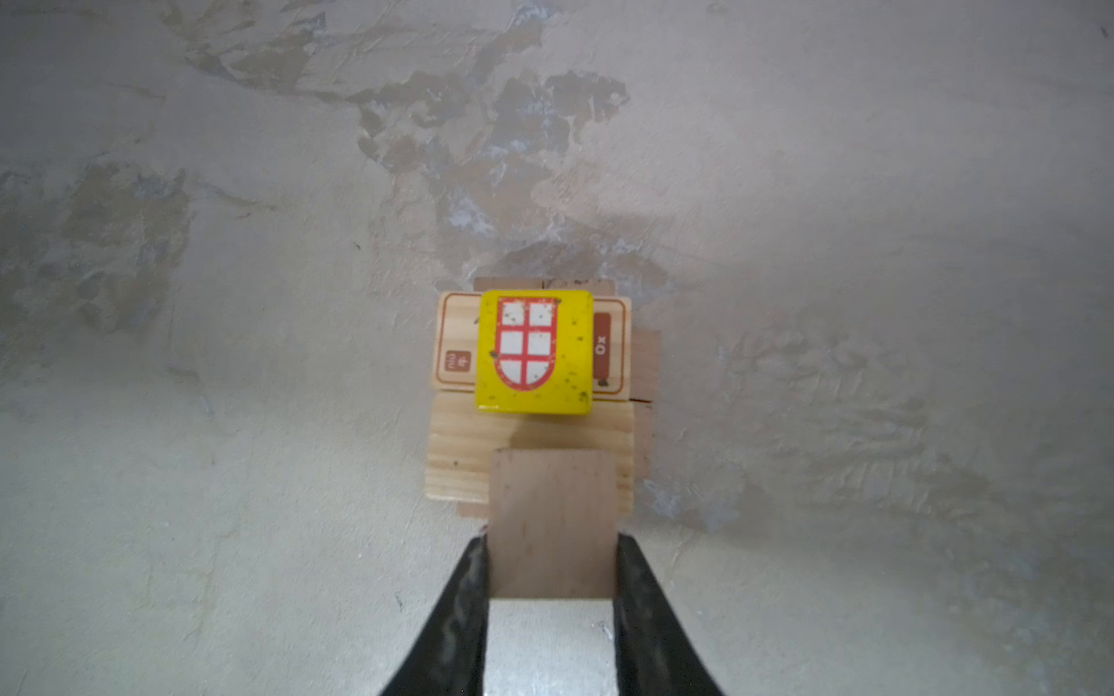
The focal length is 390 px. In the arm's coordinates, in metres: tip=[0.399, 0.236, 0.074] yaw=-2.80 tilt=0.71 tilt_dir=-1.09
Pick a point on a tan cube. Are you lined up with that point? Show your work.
Tan cube: at (552, 500)
Spot straight below the gripper: (546, 566)
Offset right in the image ≈ 0.002 m
Offset up in the image ≈ 0.015 m
Image right, in the arm's axes = (cos(yaw), sin(yaw)) = (cos(-2.80), sin(-2.80)) = (-0.942, -0.335)
Image up, in the arm's axes = (-sin(yaw), cos(yaw)) = (0.335, -0.942)
Move = offset right * image right + offset up * image up = 0.002 * (-0.942, -0.335) + 0.015 * (0.335, -0.942) = (0.003, -0.015) m
Goal = tip + move = (0.399, 0.236) + (0.003, -0.015) = (0.402, 0.221) m
Distance to move = sqrt(0.003^2 + (-0.015)^2) = 0.015 m
Lined up (within 0.02 m)? 0.015 < 0.02, so yes
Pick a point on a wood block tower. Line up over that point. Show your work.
Wood block tower: at (465, 445)
Spot straight below the gripper: (546, 566)
Offset right in the image ≈ -0.024 m
Offset up in the image ≈ 0.027 m
Image right, in the arm's axes = (cos(yaw), sin(yaw)) = (cos(-2.80), sin(-2.80)) = (-0.942, -0.335)
Image up, in the arm's axes = (-sin(yaw), cos(yaw)) = (0.335, -0.942)
Move = offset right * image right + offset up * image up = -0.024 * (-0.942, -0.335) + 0.027 * (0.335, -0.942) = (0.032, -0.017) m
Goal = tip + move = (0.399, 0.236) + (0.032, -0.017) = (0.431, 0.219) m
Distance to move = sqrt(0.032^2 + (-0.017)^2) = 0.036 m
Lined up to begin with (within 0.02 m)? 0.036 >= 0.02, so no
